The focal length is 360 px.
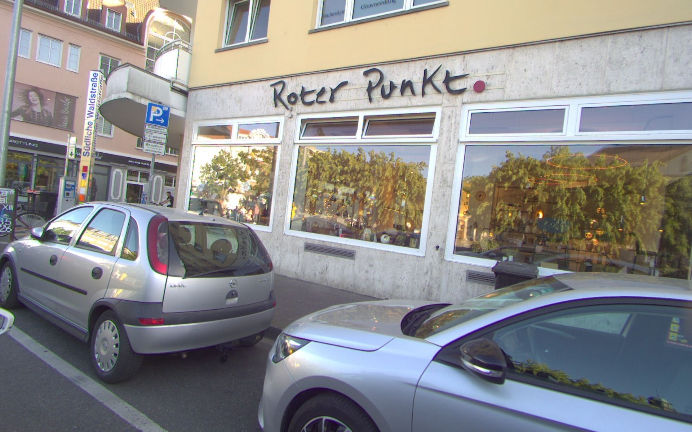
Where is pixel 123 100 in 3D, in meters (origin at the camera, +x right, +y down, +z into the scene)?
(-5.58, -3.00, 8.86)

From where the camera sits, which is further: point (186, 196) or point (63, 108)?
point (63, 108)

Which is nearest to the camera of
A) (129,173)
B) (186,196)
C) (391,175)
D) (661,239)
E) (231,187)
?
(661,239)

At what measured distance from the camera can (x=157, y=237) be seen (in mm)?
2972

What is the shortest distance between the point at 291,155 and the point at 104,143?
843 inches

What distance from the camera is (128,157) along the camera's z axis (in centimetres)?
2397

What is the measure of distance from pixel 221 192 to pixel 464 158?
21.9ft

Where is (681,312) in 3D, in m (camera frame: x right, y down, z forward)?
(1.36, 0.34, 1.45)

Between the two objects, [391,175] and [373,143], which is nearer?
[373,143]

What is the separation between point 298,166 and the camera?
791 cm

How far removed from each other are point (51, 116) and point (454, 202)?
84.2ft

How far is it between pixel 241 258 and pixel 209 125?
7.04m

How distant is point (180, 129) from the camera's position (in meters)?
11.4

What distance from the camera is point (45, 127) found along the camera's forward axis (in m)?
21.3

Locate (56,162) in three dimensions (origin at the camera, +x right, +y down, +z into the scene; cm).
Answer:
(-1798, -372, 2195)

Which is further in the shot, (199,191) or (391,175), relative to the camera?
(391,175)

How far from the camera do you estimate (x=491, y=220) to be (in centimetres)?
1100

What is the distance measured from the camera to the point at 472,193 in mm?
11130

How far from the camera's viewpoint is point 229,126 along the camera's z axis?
910cm

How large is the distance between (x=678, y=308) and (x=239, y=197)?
8.98 metres

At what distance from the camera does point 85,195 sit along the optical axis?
49.8 ft

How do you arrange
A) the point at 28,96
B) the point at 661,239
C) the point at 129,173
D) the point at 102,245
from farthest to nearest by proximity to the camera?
the point at 129,173 > the point at 28,96 > the point at 661,239 > the point at 102,245

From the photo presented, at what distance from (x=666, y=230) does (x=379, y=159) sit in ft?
30.6
